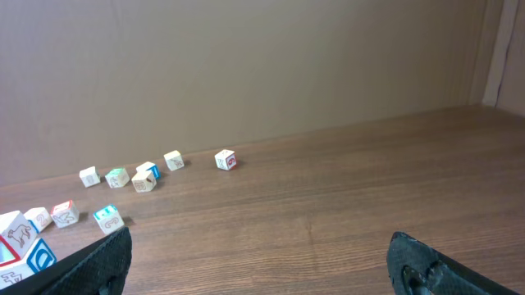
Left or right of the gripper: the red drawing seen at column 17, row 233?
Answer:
left
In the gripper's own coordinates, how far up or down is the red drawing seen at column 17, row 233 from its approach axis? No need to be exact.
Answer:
8 centimetres down
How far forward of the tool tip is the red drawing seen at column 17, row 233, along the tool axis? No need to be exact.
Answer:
~9 centimetres
